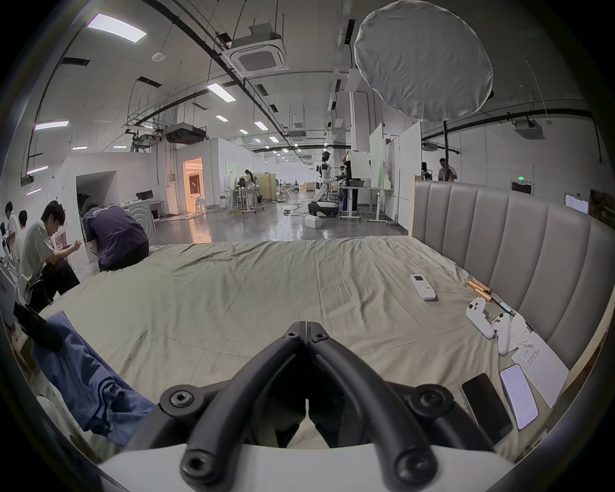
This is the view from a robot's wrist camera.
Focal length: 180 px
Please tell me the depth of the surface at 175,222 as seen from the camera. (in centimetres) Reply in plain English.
The estimated depth of the surface at 175,222 from the camera is 490.9 centimetres.

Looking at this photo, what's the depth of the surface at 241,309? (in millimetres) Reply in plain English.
In this image, the depth of the surface at 241,309 is roughly 456 millimetres.

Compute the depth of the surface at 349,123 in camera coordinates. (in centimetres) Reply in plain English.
Looking through the camera, the surface at 349,123 is about 585.9 centimetres away.

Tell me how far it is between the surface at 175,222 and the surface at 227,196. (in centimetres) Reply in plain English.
The actual distance between the surface at 175,222 and the surface at 227,196 is close to 225.4 centimetres.

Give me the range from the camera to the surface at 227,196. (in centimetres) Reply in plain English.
Along the camera's viewing axis, the surface at 227,196 is 638.2 centimetres out.

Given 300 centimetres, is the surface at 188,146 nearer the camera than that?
no

